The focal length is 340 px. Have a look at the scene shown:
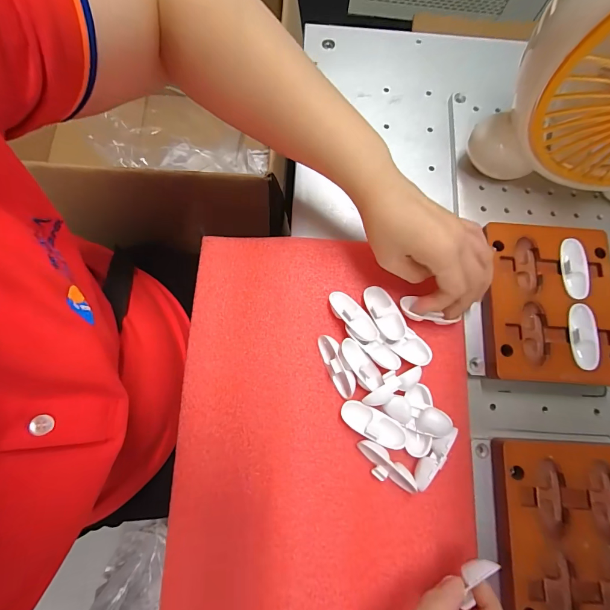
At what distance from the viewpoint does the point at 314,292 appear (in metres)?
0.325

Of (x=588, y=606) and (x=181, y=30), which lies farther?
(x=588, y=606)

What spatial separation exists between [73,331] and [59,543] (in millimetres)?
129

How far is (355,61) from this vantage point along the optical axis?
15.87 inches

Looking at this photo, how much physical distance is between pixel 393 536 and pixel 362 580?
4.1cm

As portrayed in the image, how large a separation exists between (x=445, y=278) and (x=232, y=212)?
334 millimetres

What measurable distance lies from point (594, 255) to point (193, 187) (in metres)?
0.464

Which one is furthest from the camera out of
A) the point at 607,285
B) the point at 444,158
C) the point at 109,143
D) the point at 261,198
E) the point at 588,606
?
the point at 109,143

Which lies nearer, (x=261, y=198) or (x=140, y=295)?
(x=140, y=295)

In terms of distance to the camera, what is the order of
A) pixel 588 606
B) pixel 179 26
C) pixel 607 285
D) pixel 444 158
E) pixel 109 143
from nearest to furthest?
pixel 179 26 < pixel 588 606 < pixel 607 285 < pixel 444 158 < pixel 109 143

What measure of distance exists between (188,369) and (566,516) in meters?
0.342

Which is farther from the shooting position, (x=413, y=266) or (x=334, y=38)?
(x=334, y=38)

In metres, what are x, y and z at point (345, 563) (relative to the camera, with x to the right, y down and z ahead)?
(0.033, 0.210, 0.275)

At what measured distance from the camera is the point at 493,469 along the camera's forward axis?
0.290 metres

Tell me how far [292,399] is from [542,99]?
323 millimetres

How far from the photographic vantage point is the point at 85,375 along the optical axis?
210 millimetres

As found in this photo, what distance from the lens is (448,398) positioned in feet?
1.030

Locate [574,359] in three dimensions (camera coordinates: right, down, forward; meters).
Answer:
(0.240, 0.049, 0.301)

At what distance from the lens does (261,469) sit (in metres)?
0.290

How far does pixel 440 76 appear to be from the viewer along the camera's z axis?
1.297ft

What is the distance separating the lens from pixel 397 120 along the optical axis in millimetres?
387

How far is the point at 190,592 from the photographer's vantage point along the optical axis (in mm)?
278

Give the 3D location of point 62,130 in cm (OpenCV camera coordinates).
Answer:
(-34.9, -25.1, 48.6)
